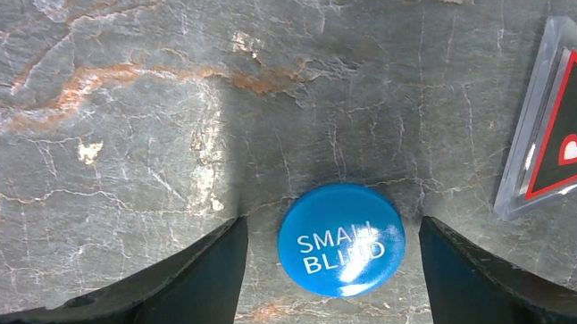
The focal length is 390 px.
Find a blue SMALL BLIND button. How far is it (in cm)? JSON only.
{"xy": [341, 240], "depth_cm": 15.0}
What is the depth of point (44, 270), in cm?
15.6
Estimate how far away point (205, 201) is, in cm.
14.7
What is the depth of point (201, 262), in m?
0.098
